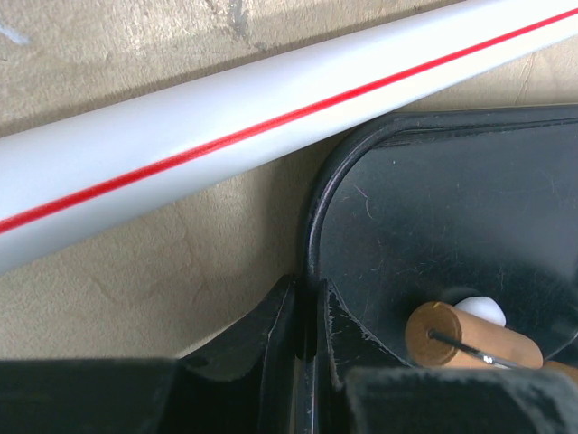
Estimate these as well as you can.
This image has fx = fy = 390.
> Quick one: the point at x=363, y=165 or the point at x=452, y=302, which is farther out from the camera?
the point at x=452, y=302
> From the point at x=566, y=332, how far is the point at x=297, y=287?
around 29.9cm
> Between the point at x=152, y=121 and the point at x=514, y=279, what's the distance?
around 23.7cm
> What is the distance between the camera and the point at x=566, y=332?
around 30.3cm
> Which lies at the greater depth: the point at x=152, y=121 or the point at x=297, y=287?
the point at x=297, y=287
